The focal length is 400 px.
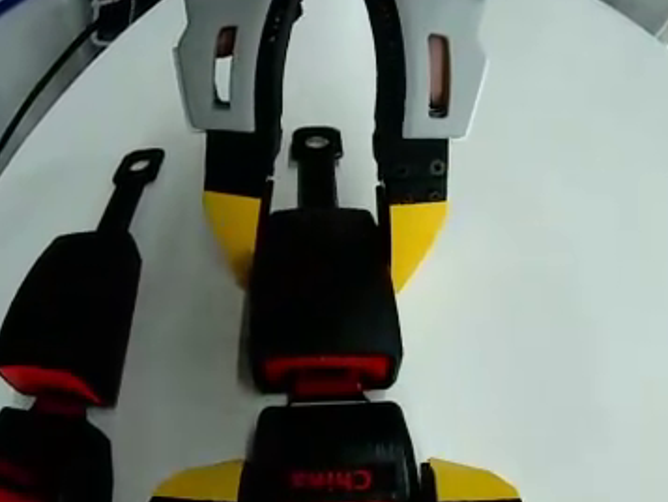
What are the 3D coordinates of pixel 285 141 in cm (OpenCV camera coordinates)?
(-3.0, -6.8, 24.0)

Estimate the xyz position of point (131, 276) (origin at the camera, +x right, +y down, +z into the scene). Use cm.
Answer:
(-8.7, 1.0, 15.6)

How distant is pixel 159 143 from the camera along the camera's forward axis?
23.7 centimetres

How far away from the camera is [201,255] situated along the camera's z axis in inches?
7.21

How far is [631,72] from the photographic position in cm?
43.8

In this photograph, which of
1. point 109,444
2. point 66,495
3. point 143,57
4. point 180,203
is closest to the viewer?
point 66,495

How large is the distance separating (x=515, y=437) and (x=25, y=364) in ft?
0.628

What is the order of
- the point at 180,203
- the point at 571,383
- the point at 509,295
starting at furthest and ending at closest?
1. the point at 180,203
2. the point at 509,295
3. the point at 571,383

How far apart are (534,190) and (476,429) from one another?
0.158 meters

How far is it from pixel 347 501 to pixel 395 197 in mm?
101

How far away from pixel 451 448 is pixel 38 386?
162 millimetres

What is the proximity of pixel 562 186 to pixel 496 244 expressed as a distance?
87 mm

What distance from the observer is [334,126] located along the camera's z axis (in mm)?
251

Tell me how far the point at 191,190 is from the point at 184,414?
124 millimetres

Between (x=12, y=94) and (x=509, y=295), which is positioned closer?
(x=509, y=295)

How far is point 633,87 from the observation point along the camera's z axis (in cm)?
39.4

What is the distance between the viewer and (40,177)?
218 mm

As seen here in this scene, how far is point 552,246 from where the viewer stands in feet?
0.658

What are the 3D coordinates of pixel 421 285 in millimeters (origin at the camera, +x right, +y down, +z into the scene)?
(40, 16, 179)

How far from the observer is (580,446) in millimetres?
133

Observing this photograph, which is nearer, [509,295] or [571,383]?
[571,383]

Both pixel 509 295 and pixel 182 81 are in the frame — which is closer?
pixel 182 81

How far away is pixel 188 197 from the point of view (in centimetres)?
20.7
